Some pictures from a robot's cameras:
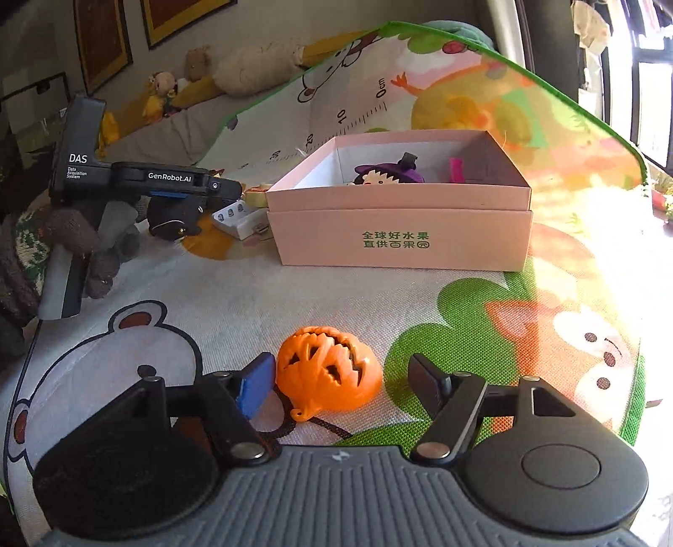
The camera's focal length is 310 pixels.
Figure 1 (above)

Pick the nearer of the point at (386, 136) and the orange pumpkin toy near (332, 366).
orange pumpkin toy near (332, 366)
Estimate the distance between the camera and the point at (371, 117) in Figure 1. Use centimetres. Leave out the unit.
49.4
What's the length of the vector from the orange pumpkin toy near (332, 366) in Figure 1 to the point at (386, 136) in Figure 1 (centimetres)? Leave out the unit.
32.0
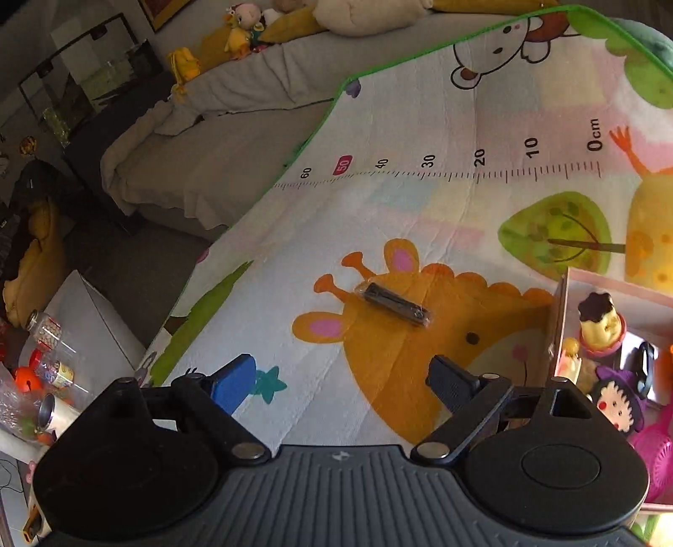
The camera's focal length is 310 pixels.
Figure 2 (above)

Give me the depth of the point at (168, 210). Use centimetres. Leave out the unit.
138.4
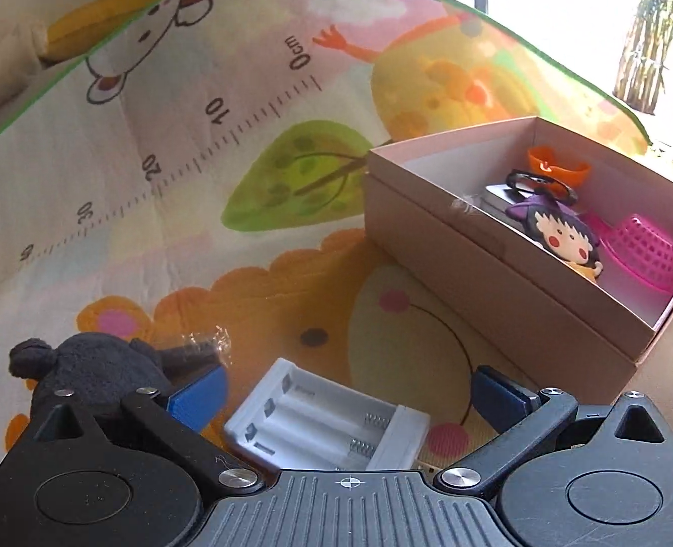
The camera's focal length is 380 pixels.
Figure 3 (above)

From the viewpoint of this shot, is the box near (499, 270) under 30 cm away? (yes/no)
Yes
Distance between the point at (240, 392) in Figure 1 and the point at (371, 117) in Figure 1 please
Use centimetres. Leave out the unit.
52.3
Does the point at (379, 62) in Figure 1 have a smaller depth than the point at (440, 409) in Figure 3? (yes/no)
No
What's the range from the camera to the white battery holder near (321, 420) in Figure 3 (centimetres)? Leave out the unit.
15.2
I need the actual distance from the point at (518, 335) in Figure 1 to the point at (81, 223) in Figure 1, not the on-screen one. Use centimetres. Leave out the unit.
30.3
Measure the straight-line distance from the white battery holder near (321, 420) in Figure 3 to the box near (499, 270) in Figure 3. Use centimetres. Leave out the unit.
10.6
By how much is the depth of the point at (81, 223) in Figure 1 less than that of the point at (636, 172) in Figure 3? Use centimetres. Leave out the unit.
6.4
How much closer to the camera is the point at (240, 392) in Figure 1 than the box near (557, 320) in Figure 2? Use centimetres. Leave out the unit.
12.5
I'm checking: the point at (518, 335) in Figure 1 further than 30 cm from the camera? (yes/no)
No
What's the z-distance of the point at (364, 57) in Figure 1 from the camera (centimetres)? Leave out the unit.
52.7
